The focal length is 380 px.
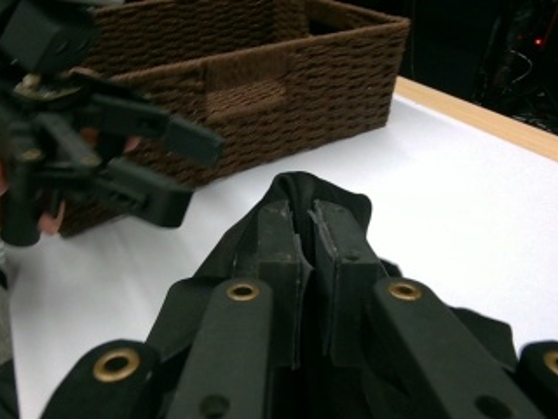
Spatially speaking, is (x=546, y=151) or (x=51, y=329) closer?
(x=51, y=329)

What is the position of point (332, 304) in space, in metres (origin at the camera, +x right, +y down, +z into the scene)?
(0.011, 0.020, 0.079)

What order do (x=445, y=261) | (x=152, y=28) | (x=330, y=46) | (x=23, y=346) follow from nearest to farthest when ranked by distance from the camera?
(x=23, y=346)
(x=445, y=261)
(x=330, y=46)
(x=152, y=28)

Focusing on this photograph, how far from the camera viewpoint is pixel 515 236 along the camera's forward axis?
311 mm

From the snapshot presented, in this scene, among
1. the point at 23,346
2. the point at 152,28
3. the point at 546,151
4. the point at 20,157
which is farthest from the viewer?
the point at 152,28

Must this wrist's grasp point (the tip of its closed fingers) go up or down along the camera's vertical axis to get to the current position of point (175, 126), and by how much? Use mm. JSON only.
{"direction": "up", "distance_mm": 60}

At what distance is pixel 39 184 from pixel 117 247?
17.2cm

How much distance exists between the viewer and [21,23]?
0.628ft

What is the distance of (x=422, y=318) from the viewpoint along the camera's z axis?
6.3 cm

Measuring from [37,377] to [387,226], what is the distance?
27.6cm

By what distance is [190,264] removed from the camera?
11.65 inches

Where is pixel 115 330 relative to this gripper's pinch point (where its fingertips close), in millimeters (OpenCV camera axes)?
(-116, 76, 141)

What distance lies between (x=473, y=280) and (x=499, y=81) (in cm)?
176.6

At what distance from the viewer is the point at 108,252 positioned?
0.309 m

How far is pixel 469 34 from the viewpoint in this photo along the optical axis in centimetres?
147.1

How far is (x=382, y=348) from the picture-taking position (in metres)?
0.067

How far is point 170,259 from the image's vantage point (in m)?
0.301

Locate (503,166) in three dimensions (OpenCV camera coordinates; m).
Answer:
(0.227, -0.043, 0.389)

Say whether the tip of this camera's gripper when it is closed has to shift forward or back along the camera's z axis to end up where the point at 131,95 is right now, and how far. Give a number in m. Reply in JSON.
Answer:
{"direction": "forward", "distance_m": 0.137}

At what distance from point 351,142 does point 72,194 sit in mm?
331

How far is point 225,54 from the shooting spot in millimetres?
308

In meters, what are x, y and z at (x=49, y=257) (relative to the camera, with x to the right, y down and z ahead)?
(-0.190, 0.040, 0.306)

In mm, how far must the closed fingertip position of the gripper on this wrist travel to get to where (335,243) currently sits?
29

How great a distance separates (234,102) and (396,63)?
0.600 ft

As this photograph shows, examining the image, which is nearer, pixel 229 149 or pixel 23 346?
pixel 23 346

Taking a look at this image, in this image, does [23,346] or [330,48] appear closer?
[23,346]

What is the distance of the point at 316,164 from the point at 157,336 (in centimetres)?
34.7
